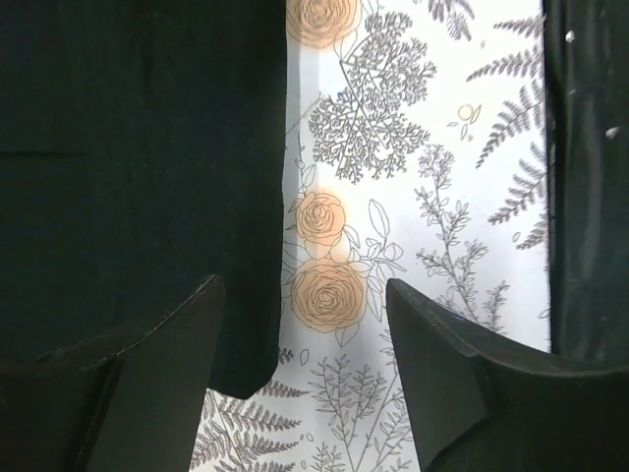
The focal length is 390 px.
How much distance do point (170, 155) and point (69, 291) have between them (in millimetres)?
95

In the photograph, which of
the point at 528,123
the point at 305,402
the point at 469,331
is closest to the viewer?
the point at 469,331

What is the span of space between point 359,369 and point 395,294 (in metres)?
0.092

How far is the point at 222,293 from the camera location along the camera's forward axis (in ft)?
0.493

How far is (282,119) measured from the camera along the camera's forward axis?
0.193 meters

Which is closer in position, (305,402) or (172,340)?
(172,340)

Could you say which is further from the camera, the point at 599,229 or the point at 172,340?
the point at 599,229

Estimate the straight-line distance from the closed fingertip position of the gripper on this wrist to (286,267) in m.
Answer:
0.057

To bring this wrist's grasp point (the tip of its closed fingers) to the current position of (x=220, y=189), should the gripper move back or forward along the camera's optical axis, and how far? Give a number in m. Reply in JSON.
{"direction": "forward", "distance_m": 0.036}

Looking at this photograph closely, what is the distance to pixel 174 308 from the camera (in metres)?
0.107

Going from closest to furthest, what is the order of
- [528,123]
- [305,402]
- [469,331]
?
[469,331] < [528,123] < [305,402]

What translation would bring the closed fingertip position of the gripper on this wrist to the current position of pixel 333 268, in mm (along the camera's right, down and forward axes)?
(16, -3, 54)

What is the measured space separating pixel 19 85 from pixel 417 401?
0.779 feet

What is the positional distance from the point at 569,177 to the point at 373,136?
0.100 meters

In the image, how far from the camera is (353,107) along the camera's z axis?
195 mm

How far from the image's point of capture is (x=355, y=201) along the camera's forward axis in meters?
0.199

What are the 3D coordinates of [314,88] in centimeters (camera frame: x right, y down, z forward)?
(0.4, -7.7, 19.6)

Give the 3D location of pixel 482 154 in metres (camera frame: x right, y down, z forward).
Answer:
(0.088, -0.043, 0.193)

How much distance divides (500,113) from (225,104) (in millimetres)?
135

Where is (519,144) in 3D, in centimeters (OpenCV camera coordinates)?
(10.6, -4.8, 19.1)

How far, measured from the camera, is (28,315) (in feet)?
0.692

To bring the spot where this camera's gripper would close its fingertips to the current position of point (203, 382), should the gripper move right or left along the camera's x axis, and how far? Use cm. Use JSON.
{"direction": "left", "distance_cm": 3.2}

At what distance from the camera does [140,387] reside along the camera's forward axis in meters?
0.077

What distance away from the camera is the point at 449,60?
7.48 inches

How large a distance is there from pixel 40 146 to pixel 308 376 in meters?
0.188

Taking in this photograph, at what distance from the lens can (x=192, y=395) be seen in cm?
11.0
